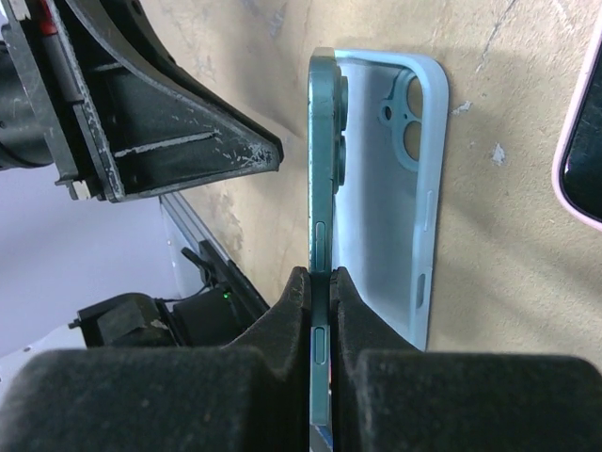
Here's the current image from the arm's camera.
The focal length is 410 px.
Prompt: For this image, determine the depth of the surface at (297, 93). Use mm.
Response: 235

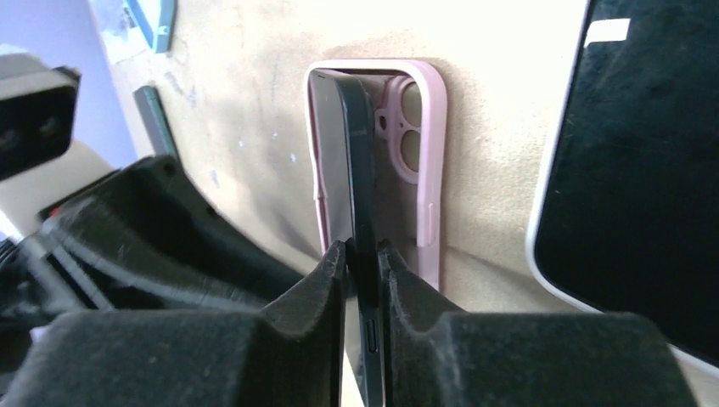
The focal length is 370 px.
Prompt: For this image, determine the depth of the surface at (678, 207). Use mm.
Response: 79

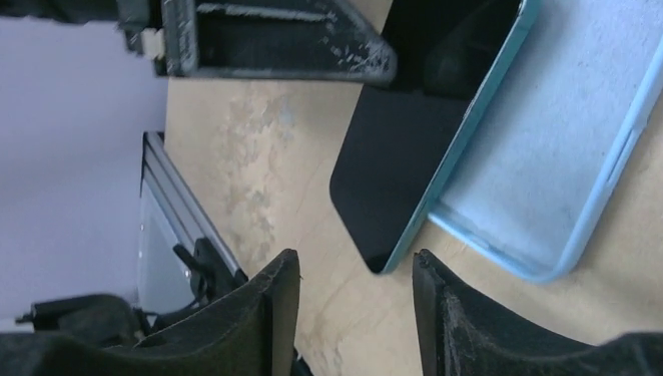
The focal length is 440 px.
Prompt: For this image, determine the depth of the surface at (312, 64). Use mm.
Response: 176

